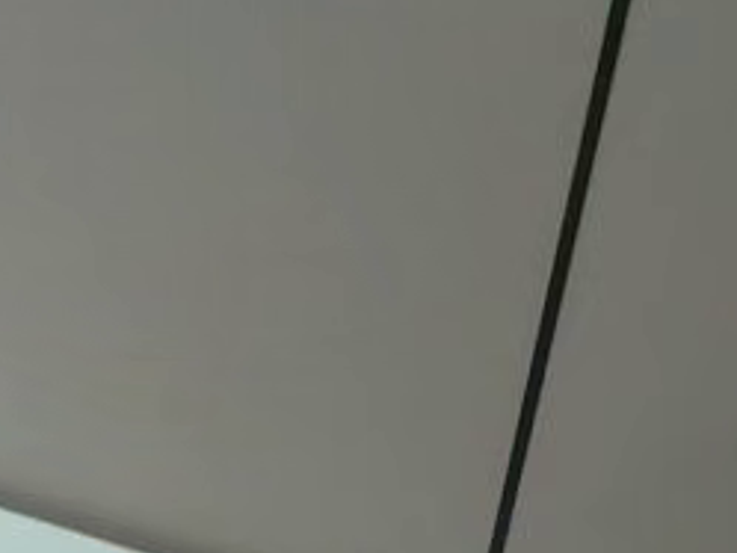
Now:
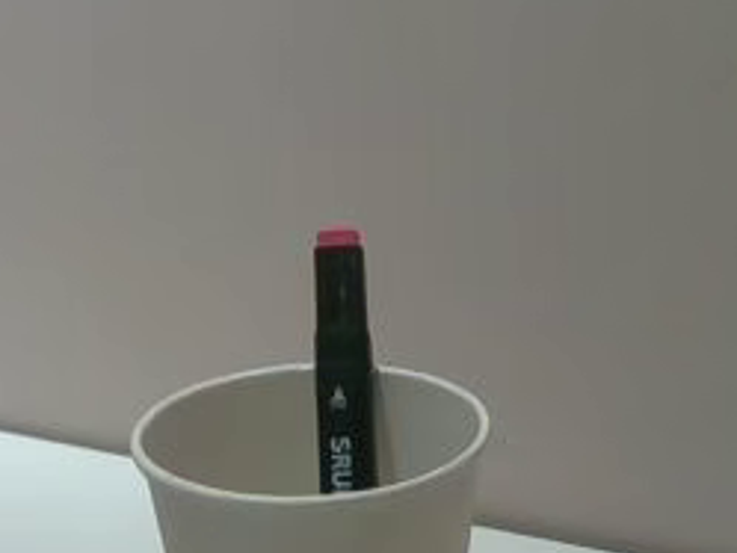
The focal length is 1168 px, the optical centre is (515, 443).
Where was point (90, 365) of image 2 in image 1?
out of view
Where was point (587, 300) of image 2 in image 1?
[94, 232]
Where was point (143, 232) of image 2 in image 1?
out of view
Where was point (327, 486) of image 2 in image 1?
out of view
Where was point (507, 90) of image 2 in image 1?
out of view
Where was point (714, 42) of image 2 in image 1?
out of view
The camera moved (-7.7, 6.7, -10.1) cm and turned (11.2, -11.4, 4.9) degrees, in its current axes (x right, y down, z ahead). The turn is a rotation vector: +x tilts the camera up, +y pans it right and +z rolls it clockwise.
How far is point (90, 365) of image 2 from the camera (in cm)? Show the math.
In image 1: out of view, so can't triangulate
Depth by eye: about 53.4 cm
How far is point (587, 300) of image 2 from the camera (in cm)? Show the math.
In image 1: (94, 232)
Lens distortion: small
With the camera's turn undone = (94, 232) rotated by (-11.2, 11.4, -4.9) degrees = (340, 492)
Parallax in x = 340 - 587 = -247 px
Pixels from centre = 340 - 515 = -175 px
Depth = (focal length * move right - pixels from centre * move ahead) / parallax = (1168 * (-7.7) - (-175) * (-10.1)) / (-247) = (-8993.6 - 1767.5) / (-247) = -10761.1 / (-247) = 43.6 cm
